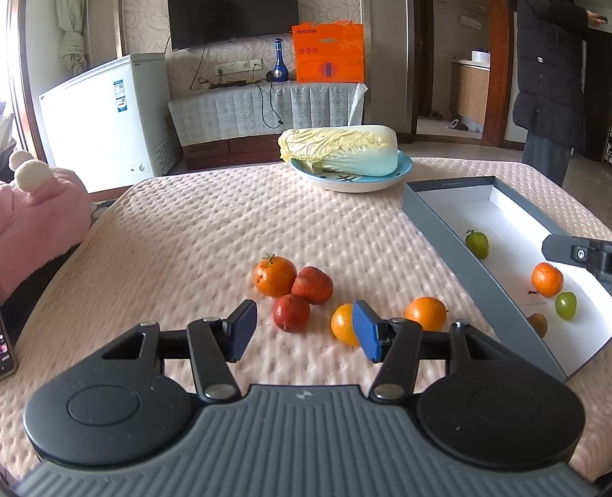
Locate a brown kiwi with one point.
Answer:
(537, 324)

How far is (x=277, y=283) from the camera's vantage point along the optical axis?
24.9 cm

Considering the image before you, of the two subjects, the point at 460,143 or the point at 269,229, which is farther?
the point at 460,143

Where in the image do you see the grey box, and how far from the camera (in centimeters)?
(478, 268), 22.3 centimeters

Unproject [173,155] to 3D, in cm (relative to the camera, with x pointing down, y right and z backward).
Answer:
(-61.6, -95.4, -184.9)

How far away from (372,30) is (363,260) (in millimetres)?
2061

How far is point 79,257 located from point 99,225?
3.14 inches

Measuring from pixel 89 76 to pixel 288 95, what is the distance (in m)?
1.26

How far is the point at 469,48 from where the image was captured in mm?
2528

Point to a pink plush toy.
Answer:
(34, 222)

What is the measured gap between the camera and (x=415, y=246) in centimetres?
31.4

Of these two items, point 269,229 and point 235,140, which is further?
point 235,140

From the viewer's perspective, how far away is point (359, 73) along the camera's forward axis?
1.47 metres

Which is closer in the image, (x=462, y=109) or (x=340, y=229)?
(x=340, y=229)

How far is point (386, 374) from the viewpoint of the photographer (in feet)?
0.22

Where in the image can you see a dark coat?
(551,77)

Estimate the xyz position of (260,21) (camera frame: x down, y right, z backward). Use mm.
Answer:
(-1503, -309, -1518)

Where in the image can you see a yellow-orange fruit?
(341, 324)

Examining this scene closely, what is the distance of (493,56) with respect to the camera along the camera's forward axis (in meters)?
1.78

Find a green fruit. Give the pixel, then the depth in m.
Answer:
(477, 245), 0.274 m

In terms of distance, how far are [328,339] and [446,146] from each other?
8.232 feet

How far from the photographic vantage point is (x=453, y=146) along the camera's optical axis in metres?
2.23

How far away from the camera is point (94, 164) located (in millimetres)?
1457
